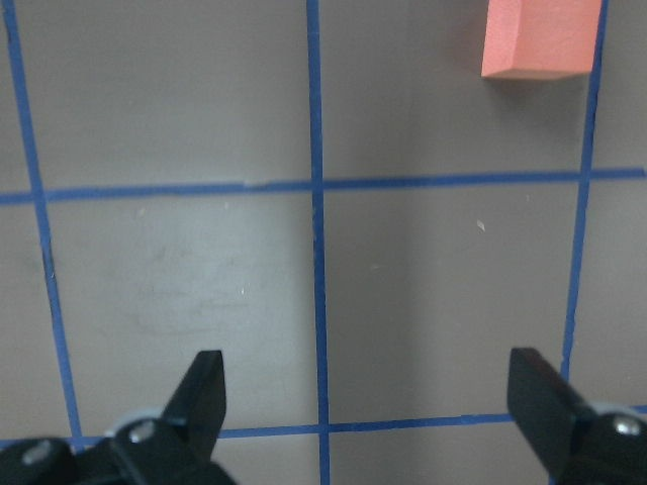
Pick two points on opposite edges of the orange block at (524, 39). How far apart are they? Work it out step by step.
Physical size ~ 7.6 cm
Opposite edges: (485, 39), (594, 39)
Apparent size = 594 - 485 = 109 px
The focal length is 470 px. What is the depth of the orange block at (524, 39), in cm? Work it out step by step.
Depth = focal length * physical size / apparent size = 470 * 7.6 / 109 = 32.8 cm
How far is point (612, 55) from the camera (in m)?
0.380
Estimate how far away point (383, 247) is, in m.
0.410
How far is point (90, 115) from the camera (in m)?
0.372
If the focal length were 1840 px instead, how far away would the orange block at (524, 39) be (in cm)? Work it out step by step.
Depth = focal length * physical size / apparent size = 1840 * 7.6 / 109 = 128.3 cm
